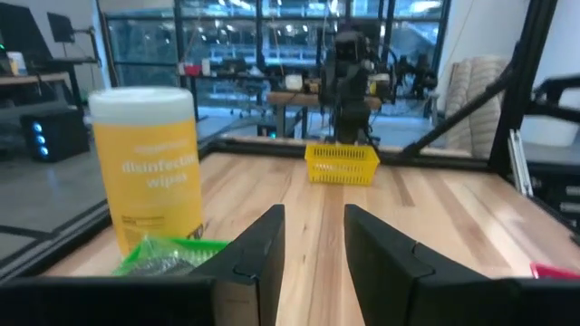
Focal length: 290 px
The camera's distance to the spot at pixel x=410, y=36 is greater than its distance to the spot at pixel x=101, y=214 by 3.35 m.
The camera's distance to the spot at pixel x=42, y=116 is greater than its distance to the spot at pixel x=388, y=160 by 2.13 m.
The camera's distance to the spot at pixel x=459, y=40 is greater than its distance to the spot at pixel x=305, y=177 by 2.84 m.
distance from the spot at pixel x=459, y=40 to the spot at pixel x=305, y=177 is roughly 3.79 m
From the lens, the spot at pixel x=47, y=81 is about 3.07 m away.
Measured point to point, the spot at pixel x=388, y=160 and the spot at pixel x=47, y=81 are 3.77 m apart.
